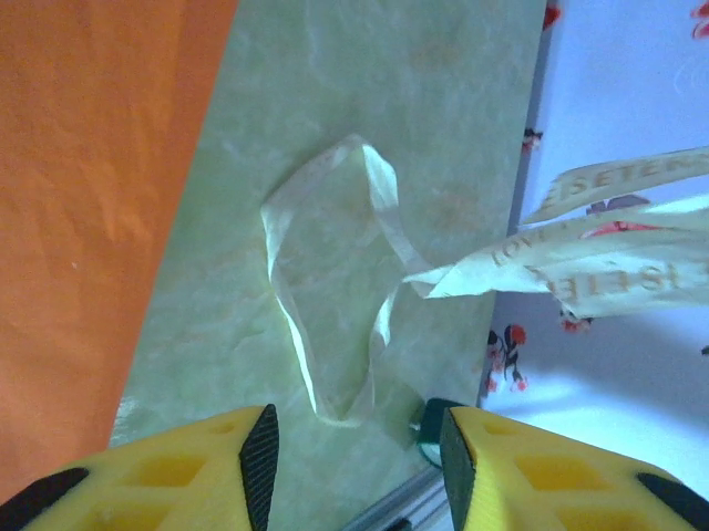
**In terms of distance from the camera, does the spot at pixel (296, 17) exceed the spot at pixel (655, 446)?
a. No b. Yes**
a. No

**which is deeper the spot at pixel (435, 242) or the spot at pixel (672, 478)
a. the spot at pixel (672, 478) b. the spot at pixel (435, 242)**
b. the spot at pixel (435, 242)

**Pick the nearer of the spot at pixel (76, 37) and the spot at pixel (196, 384).
a. the spot at pixel (196, 384) b. the spot at pixel (76, 37)**
b. the spot at pixel (76, 37)

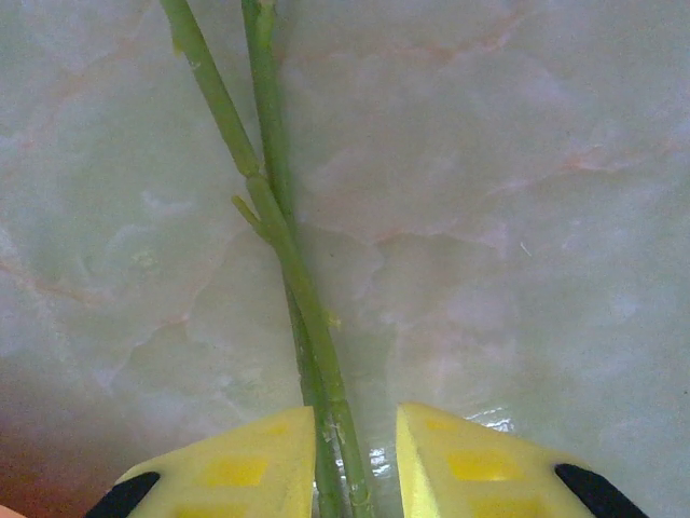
**which is deeper the spot at pixel (148, 113) or the spot at pixel (453, 455)
a. the spot at pixel (148, 113) b. the spot at pixel (453, 455)**
a. the spot at pixel (148, 113)

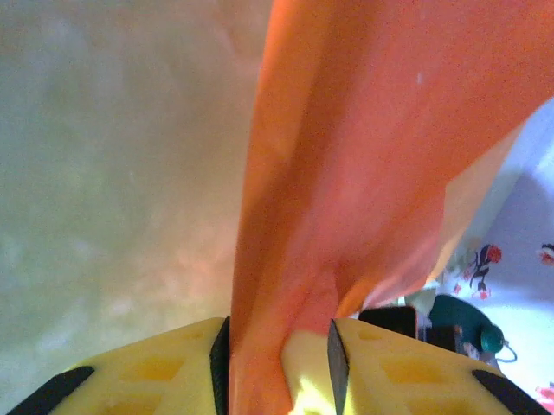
**which is deeper the spot at pixel (447, 163) or the spot at pixel (346, 247)
a. the spot at pixel (447, 163) b. the spot at pixel (346, 247)**
a. the spot at pixel (447, 163)

